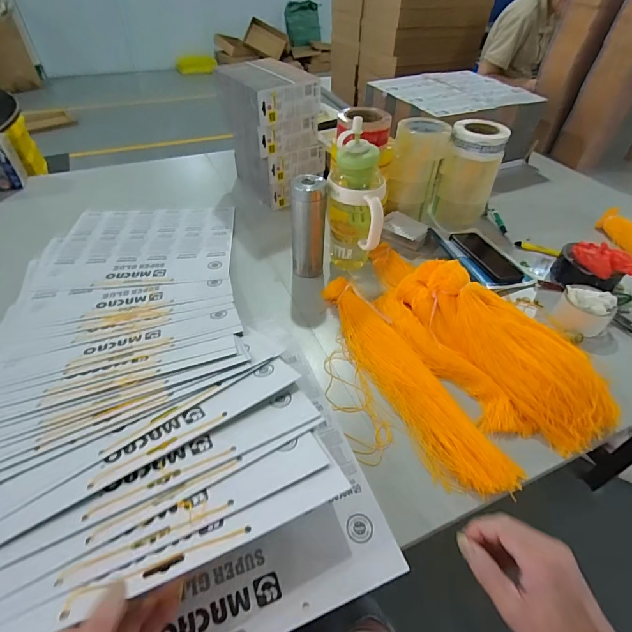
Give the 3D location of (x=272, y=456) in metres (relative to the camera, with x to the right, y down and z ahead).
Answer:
(-0.048, 0.155, 0.425)

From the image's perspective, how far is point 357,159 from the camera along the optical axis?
0.637 meters

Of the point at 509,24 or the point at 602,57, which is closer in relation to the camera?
the point at 602,57

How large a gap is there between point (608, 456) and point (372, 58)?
71.51 inches

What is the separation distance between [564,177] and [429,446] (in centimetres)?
97.6

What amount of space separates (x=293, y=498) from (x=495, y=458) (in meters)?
0.275

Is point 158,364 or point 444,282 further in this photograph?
point 444,282

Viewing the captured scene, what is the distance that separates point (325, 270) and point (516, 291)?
37.6 cm

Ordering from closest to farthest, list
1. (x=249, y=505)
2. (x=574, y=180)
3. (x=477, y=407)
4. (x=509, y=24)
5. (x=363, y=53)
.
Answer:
(x=249, y=505) → (x=477, y=407) → (x=574, y=180) → (x=509, y=24) → (x=363, y=53)

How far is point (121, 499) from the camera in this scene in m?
0.387

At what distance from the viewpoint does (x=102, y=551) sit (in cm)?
34.6

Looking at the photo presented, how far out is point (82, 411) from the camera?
0.475 metres

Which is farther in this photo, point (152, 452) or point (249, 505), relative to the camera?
point (152, 452)

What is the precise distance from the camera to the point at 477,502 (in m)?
0.468

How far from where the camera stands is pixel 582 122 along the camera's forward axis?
110.4 centimetres

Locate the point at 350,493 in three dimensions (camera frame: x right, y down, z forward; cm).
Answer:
(3.9, 20.0, 43.6)

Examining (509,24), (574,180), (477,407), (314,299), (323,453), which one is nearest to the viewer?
(323,453)

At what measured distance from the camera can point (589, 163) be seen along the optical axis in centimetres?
115.4

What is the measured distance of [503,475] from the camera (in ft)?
1.573

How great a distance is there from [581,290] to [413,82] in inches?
31.05

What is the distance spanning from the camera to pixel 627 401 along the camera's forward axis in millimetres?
588

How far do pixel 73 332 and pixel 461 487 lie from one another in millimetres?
620

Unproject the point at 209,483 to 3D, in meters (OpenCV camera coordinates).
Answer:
(-0.111, 0.173, 0.398)
